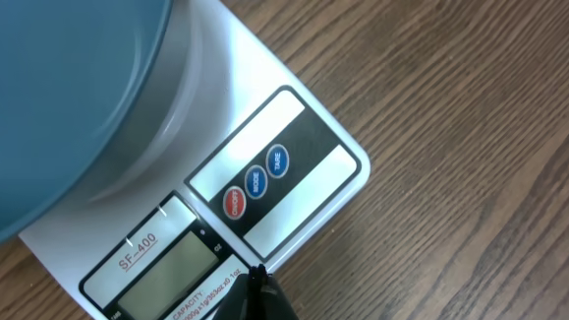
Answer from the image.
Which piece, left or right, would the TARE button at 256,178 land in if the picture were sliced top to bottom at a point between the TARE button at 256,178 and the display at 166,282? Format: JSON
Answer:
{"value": "right"}
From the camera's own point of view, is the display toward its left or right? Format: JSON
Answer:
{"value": "left"}
